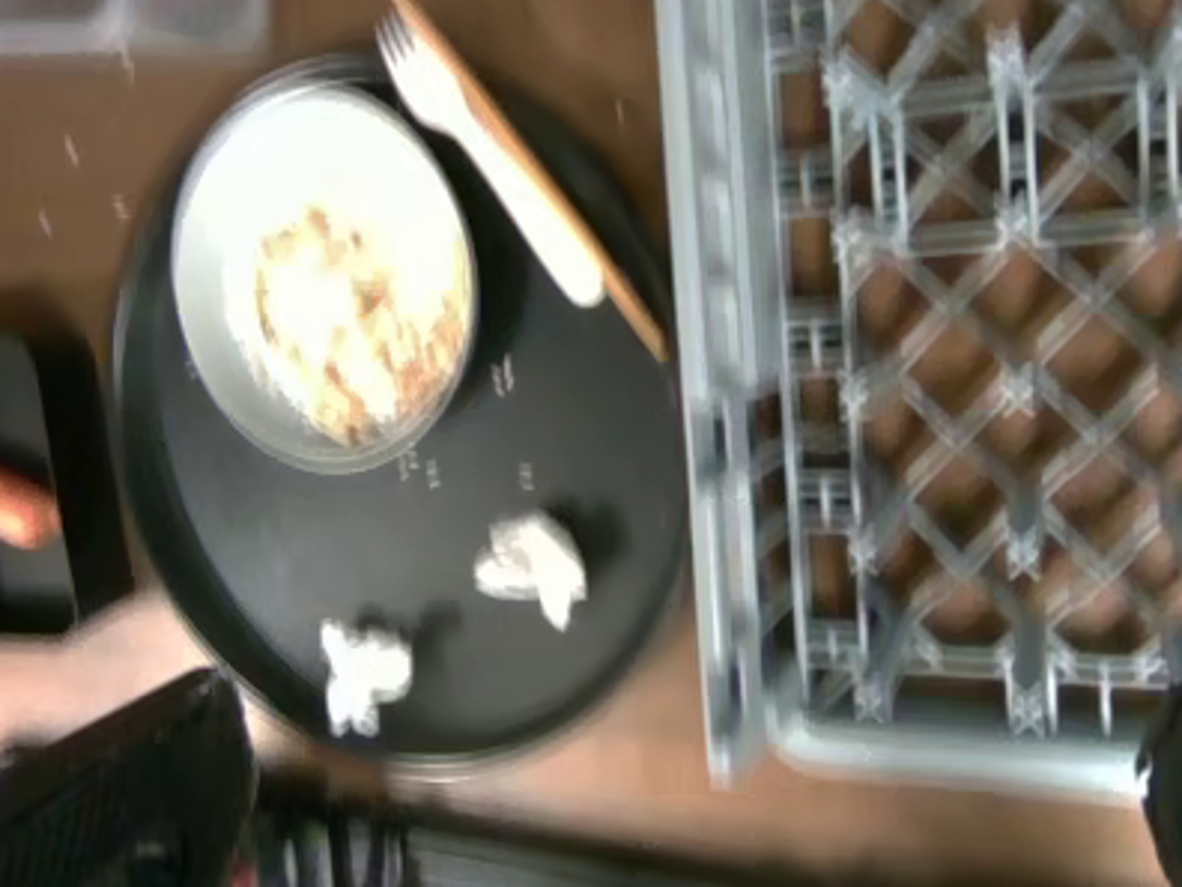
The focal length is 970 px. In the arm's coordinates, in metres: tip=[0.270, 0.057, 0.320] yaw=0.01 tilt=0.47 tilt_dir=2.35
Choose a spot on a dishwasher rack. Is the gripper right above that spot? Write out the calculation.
Dishwasher rack: pixel (1168, 386)
Going straight down, the gripper lands at: (966, 388)
Error right in the image ≈ 0.075 m
Error up in the image ≈ 0.004 m
Image right, in the arm's axes = (cos(yaw), sin(yaw)) = (cos(0.01), sin(0.01)) = (1.000, 0.010)
Image up, in the arm's axes = (-sin(yaw), cos(yaw)) = (-0.010, 1.000)
Move = error right * image right + error up * image up = 0.075 * (1.000, 0.010) + 0.004 * (-0.010, 1.000) = (0.075, 0.005) m
Goal = tip + move = (0.270, 0.057) + (0.075, 0.005) = (0.345, 0.062) m
Length of the move = sqrt(0.075^2 + 0.005^2) = 0.075 m
Lined up (within 0.02 m)? 0.075 >= 0.02, so no
